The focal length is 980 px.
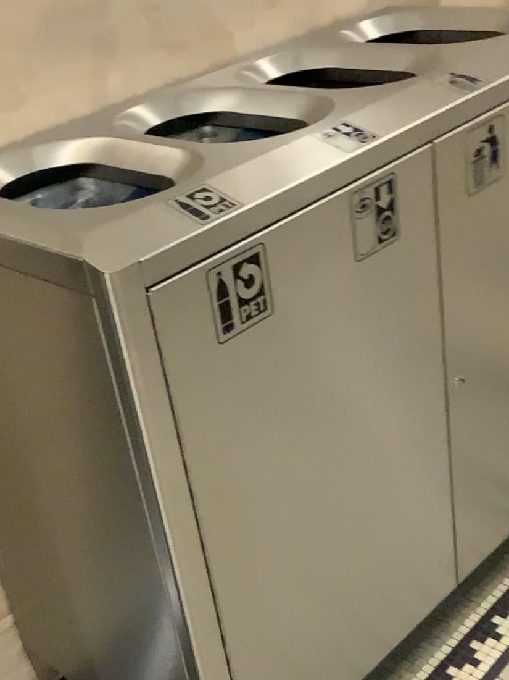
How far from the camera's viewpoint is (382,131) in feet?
4.44

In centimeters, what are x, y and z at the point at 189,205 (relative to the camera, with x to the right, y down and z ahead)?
(-8, -16, 118)

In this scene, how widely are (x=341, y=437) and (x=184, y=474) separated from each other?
0.31m

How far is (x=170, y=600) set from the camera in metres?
1.29

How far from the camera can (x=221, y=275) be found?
1.18 m

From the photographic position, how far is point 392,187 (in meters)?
1.38

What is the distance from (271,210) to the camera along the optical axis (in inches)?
48.1

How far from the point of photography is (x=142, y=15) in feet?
5.69

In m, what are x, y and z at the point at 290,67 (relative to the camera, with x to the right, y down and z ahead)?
(0.07, -0.50, 1.83)

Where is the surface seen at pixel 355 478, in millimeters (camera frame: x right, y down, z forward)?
(154, 212, 1492)

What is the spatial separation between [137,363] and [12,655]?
3.19 ft

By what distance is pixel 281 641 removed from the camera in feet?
4.77

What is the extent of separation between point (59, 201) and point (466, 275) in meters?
0.65

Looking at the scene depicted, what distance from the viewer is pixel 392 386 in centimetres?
150

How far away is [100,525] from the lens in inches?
53.2
